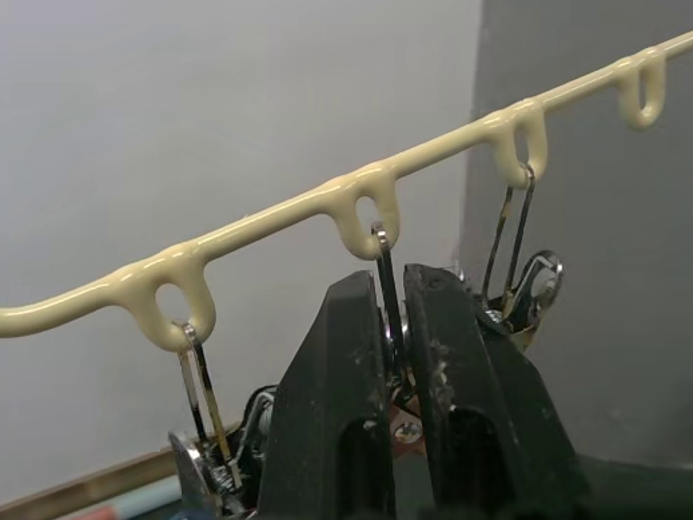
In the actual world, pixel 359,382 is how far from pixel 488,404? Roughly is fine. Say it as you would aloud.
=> seventeen millimetres
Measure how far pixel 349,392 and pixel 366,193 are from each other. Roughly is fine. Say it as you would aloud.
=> fifty-seven millimetres
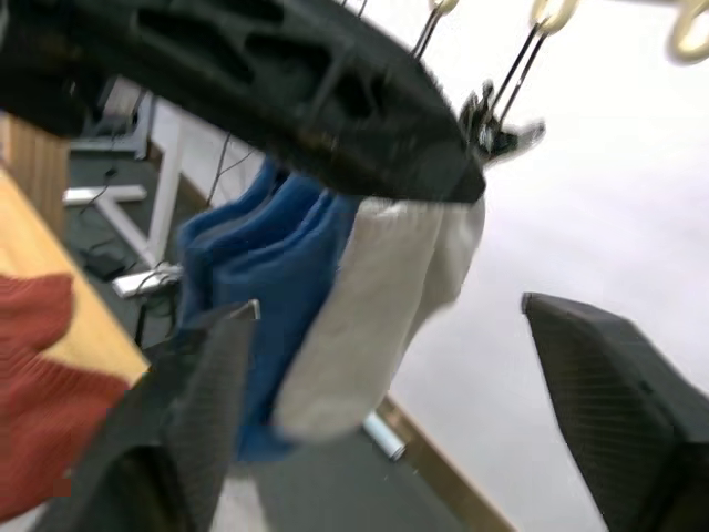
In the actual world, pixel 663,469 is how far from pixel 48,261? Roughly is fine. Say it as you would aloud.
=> four hundred four millimetres
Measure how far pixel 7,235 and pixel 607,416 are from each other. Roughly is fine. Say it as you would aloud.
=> four hundred twenty-seven millimetres
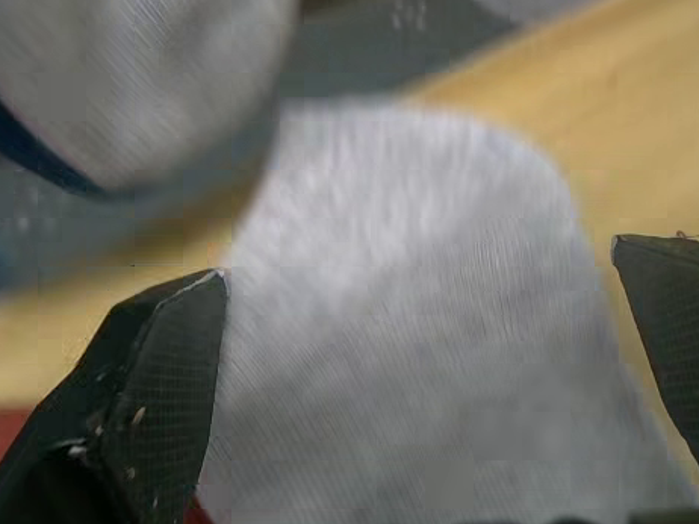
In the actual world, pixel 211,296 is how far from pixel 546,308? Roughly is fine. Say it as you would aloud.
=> sixty-five millimetres
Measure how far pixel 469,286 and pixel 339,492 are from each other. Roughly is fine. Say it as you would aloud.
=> forty-five millimetres
